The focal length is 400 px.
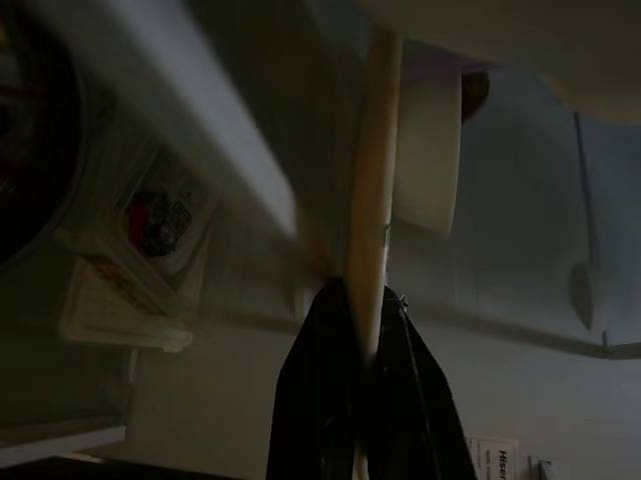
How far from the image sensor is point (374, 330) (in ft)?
0.245

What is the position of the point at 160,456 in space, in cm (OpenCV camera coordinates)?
(-14.6, 19.4, 35.4)

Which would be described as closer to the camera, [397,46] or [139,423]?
[397,46]

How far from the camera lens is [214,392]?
13.95 inches

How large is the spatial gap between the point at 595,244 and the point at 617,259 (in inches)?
0.73

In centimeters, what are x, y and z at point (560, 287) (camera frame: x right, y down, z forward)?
(18.8, 3.6, 31.1)

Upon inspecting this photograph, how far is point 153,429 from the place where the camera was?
0.359m

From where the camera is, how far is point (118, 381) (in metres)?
0.373

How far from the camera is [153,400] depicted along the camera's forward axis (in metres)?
0.365

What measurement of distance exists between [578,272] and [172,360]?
0.356 meters

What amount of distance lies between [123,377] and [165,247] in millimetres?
141

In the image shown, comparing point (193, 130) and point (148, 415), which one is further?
point (148, 415)

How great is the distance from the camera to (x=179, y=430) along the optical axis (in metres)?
0.355

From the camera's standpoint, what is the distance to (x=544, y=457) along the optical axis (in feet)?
0.952

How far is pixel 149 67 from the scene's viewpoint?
67mm

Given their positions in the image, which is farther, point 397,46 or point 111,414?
point 111,414

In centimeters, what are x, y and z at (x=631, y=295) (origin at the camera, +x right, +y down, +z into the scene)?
(23.5, 4.1, 29.9)

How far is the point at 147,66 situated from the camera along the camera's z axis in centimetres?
6.7

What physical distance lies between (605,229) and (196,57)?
341 millimetres

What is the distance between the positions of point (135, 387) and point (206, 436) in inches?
3.30

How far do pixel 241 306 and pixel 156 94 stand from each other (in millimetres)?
312
